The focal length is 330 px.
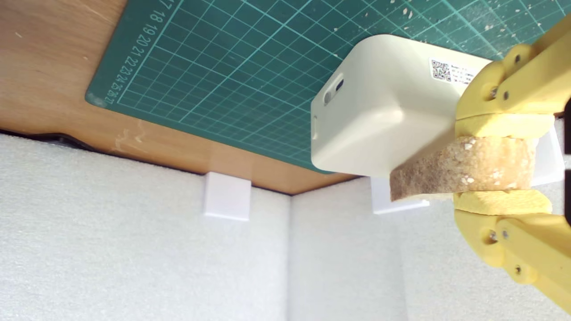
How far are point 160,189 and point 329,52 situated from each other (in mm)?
325

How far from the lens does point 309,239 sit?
1.803ft

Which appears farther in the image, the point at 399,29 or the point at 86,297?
the point at 86,297

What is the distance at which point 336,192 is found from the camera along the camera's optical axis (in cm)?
52.6

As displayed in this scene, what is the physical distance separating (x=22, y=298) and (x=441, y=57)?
46.3cm

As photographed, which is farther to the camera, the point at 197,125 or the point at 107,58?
the point at 197,125

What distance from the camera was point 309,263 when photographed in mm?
538

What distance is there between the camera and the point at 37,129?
1.272 ft

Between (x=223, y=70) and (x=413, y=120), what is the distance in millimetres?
150

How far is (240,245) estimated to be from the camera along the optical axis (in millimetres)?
526

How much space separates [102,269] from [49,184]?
0.391 ft

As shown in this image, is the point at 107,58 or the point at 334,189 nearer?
the point at 107,58

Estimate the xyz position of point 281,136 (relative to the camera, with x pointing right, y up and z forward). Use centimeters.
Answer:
(0.7, 3.3, 37.6)

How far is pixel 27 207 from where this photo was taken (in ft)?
1.24

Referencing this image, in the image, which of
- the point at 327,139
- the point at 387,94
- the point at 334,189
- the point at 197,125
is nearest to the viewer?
the point at 387,94

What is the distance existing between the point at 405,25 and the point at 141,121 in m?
0.28

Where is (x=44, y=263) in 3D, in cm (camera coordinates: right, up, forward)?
(-26.1, -11.0, 37.6)

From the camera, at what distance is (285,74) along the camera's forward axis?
27.0 centimetres

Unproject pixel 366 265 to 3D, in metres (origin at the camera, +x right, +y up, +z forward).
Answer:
(0.124, -0.137, 0.456)

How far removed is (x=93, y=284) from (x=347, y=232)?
1.115 feet

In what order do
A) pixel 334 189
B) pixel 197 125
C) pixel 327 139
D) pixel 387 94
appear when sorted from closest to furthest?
pixel 387 94 → pixel 327 139 → pixel 197 125 → pixel 334 189

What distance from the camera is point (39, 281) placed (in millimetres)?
369

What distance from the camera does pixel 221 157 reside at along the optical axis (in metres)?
0.45
